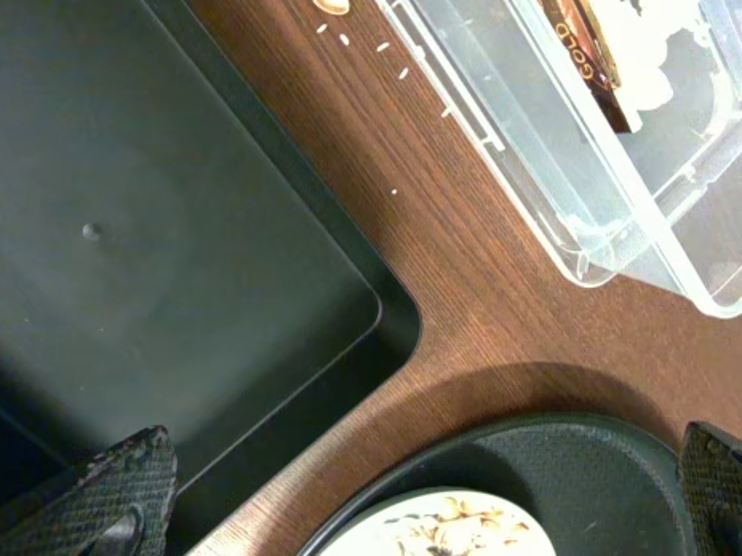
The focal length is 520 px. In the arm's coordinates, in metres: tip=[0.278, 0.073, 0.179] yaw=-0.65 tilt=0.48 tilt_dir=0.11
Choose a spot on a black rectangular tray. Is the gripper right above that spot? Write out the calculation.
Black rectangular tray: at (162, 289)
Going straight down, the gripper lands at: (302, 287)
Error right in the image ≈ -0.066 m
Error up in the image ≈ 0.003 m
Image right, in the arm's axes = (cos(yaw), sin(yaw)) = (cos(-0.65), sin(-0.65)) = (0.796, -0.605)
Image up, in the arm's axes = (-sin(yaw), cos(yaw)) = (0.605, 0.796)
Move = error right × image right + error up × image up = -0.066 × (0.796, -0.605) + 0.003 × (0.605, 0.796) = (-0.051, 0.042) m
Target = tip + move = (0.278, 0.073) + (-0.051, 0.042) = (0.227, 0.115) m
Length of the move = √((-0.051)² + 0.042²) = 0.066 m
Lined up (within 0.02 m)? 0.066 ≥ 0.02, so no
